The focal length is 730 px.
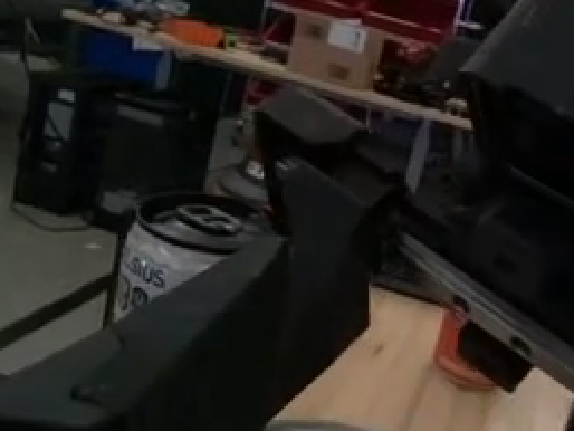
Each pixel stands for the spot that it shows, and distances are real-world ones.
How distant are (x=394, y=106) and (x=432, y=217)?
8.243 feet

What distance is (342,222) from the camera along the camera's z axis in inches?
7.55

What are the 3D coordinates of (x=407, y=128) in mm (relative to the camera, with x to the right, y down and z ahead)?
(505, -363, 2987)

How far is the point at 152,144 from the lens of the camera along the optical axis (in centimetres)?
291.2

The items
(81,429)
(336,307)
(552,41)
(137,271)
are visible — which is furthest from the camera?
(137,271)

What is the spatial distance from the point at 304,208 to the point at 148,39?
3027 mm

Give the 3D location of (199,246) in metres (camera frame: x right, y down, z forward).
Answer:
(-0.026, 0.009, 0.239)

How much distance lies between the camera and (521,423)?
556 mm

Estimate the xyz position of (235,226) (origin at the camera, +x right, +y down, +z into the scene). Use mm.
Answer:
(-16, 3, 261)

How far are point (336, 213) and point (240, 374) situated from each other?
0.356 feet

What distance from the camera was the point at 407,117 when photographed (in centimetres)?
277.5

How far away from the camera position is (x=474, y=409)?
22.21 inches

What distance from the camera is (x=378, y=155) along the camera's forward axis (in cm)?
20.3

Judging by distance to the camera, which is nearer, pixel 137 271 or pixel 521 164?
pixel 521 164

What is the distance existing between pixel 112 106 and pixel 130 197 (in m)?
0.362

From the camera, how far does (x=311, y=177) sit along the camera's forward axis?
0.198 m

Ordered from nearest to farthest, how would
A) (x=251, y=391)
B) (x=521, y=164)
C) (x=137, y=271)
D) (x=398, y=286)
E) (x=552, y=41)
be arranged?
(x=251, y=391) < (x=552, y=41) < (x=521, y=164) < (x=137, y=271) < (x=398, y=286)

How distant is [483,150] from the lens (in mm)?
181

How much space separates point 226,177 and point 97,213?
71.7 cm

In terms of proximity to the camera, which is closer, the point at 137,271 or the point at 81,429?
the point at 81,429

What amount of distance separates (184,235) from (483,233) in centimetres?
10.2

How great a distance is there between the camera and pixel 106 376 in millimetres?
67

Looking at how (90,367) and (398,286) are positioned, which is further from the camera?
(398,286)
